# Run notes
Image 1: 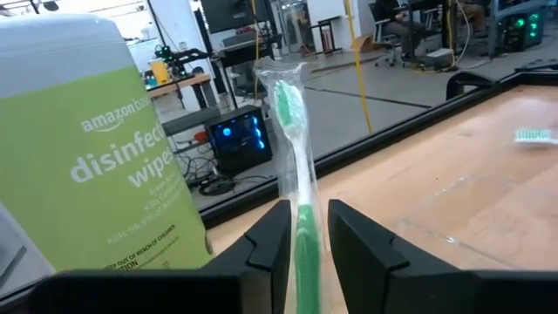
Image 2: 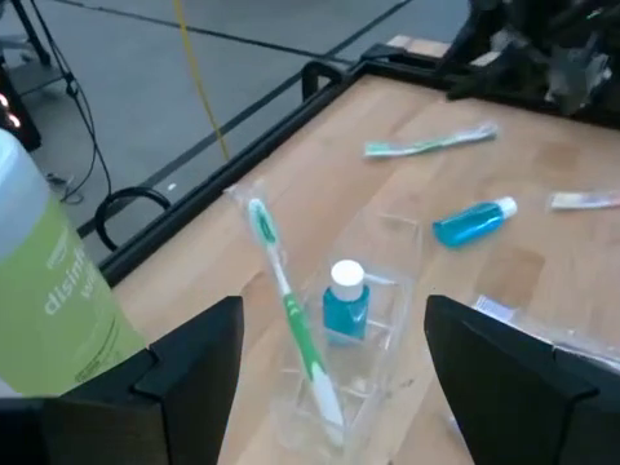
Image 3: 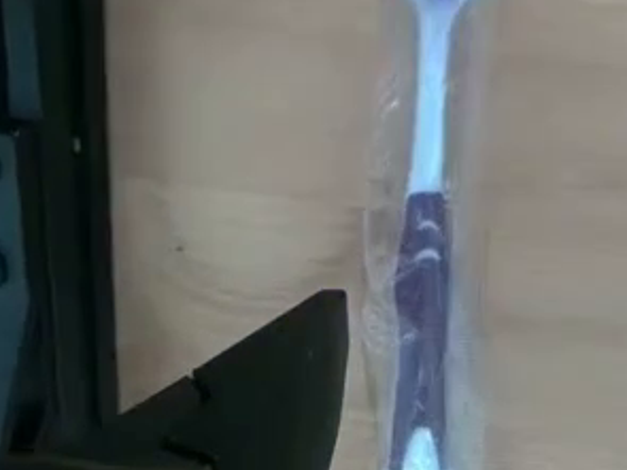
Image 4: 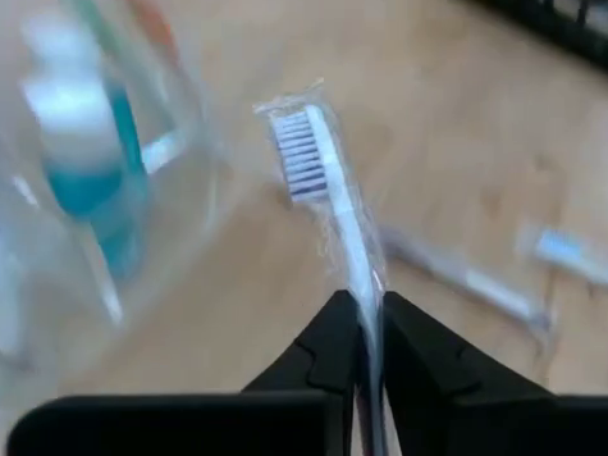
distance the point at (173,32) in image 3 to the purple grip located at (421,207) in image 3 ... 64 mm.
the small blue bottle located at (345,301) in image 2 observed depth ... 319 mm.
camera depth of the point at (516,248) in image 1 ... 203 mm.
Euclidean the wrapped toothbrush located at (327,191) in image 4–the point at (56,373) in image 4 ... 142 mm.
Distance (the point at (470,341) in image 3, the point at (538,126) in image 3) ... 50 mm.
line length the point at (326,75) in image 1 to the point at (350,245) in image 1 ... 5410 mm.
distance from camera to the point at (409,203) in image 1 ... 275 mm.
